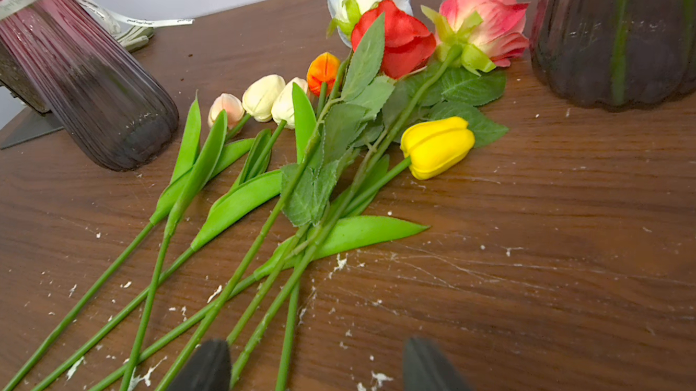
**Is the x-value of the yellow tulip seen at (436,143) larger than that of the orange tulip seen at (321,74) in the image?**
Yes.

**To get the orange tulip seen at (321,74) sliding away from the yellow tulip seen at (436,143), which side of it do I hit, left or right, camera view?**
Right.

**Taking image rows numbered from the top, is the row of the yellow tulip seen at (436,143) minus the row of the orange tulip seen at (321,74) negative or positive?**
Positive.

